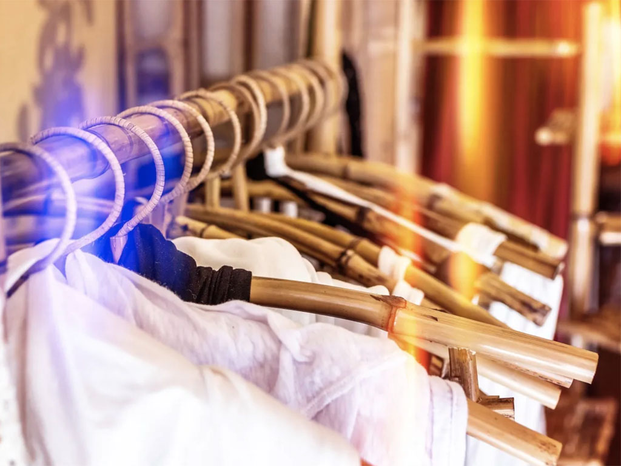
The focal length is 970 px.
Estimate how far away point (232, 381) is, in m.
0.53
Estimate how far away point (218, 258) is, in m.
0.62
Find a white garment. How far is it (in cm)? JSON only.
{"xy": [273, 267], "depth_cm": 61.9}
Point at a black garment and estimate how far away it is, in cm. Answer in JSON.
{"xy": [174, 267], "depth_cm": 58.3}
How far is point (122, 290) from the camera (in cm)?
55.3
